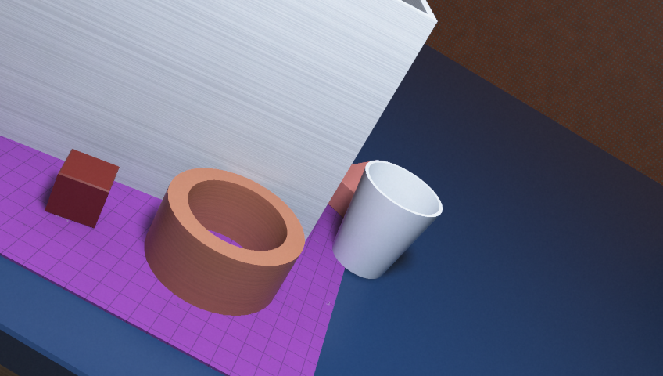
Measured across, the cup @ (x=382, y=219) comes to 6.3 cm.
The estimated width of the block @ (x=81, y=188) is 3.4 cm.
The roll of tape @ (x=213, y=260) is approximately 9.9 cm in width.
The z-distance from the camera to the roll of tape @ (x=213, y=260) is 42.8 cm.
